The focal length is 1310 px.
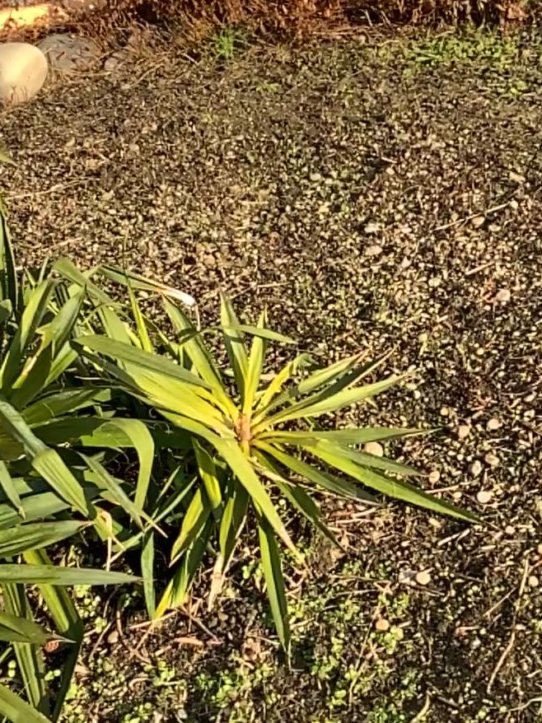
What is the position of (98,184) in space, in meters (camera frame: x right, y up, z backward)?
(-0.51, 0.52, -3.91)

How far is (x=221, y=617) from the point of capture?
6.84 feet

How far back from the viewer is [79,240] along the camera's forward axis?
3.55m

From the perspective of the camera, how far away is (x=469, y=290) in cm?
297

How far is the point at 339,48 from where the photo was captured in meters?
4.87

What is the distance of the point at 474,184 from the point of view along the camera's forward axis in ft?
11.6

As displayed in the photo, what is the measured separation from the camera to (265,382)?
2.37 m

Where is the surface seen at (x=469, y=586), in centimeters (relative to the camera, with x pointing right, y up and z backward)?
(31, -36, -204)

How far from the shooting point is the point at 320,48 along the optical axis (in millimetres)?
4894

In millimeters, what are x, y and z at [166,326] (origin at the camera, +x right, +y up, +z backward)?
(-211, 69, -2660)

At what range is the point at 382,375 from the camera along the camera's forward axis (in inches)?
106

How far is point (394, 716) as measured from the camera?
1.84 metres
